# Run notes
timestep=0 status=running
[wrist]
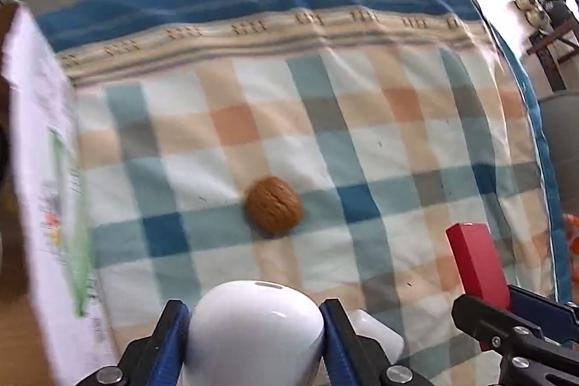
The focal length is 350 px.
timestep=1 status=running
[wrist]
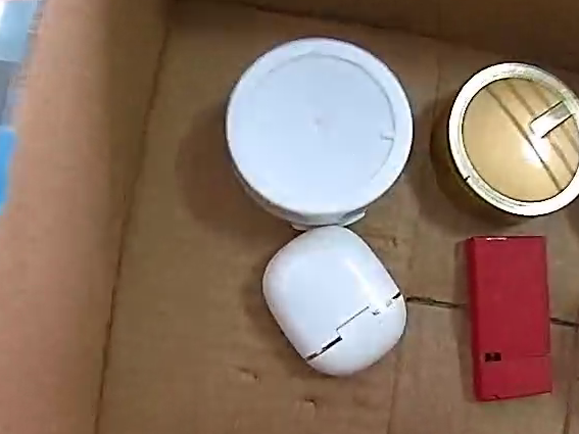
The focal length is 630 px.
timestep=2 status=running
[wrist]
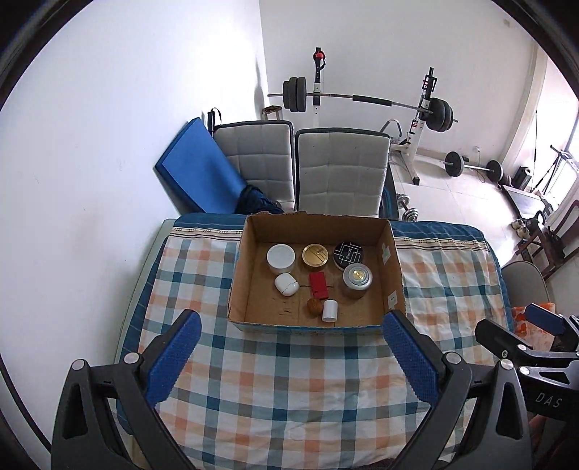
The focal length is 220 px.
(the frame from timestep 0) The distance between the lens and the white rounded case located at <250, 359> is 10cm.
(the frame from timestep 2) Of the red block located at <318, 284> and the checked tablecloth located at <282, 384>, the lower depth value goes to the checked tablecloth.
